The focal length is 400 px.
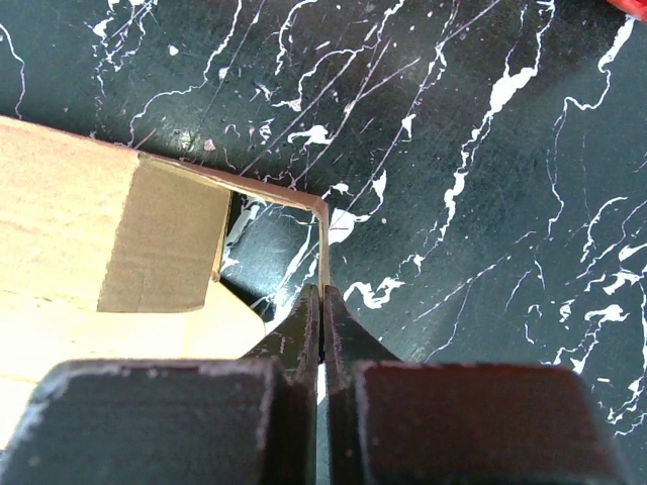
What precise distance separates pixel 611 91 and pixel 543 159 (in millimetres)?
46

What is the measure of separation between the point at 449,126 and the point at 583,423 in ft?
0.626

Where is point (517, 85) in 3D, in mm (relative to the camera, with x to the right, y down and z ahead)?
(96, -81, 198)

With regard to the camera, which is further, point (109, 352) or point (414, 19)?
point (109, 352)

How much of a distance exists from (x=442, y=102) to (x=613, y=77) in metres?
0.086

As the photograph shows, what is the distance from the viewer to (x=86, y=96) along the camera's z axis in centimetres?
20.0

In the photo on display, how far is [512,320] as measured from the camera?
0.719 ft

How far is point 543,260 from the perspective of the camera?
213mm

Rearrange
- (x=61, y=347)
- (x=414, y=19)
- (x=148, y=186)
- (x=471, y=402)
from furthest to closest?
(x=61, y=347) → (x=414, y=19) → (x=148, y=186) → (x=471, y=402)

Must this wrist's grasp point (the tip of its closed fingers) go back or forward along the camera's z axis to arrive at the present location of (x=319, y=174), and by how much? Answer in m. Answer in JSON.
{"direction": "forward", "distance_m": 0.057}

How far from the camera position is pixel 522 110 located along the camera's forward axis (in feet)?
0.655

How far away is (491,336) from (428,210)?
0.081 meters

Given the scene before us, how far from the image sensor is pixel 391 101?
19.9cm

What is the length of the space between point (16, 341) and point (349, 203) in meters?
0.196

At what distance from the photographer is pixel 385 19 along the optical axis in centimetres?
19.3

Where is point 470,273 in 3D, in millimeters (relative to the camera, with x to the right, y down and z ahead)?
(78, 14, 215)

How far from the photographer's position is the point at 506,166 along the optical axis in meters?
0.205

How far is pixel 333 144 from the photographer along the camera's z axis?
20.3 cm

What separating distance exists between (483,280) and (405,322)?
4.8 centimetres

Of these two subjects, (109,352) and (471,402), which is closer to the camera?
(471,402)

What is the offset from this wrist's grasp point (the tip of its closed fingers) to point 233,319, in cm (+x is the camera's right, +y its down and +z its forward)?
(-5.0, 2.1, 6.7)

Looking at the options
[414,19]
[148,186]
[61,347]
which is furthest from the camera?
[61,347]

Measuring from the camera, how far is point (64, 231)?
115mm

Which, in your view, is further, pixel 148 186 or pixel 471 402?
pixel 148 186

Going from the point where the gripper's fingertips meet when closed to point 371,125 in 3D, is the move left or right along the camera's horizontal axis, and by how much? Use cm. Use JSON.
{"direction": "right", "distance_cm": 2.4}

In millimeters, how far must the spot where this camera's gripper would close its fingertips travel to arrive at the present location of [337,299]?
23

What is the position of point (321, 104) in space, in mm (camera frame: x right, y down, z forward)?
(-3, -72, 200)
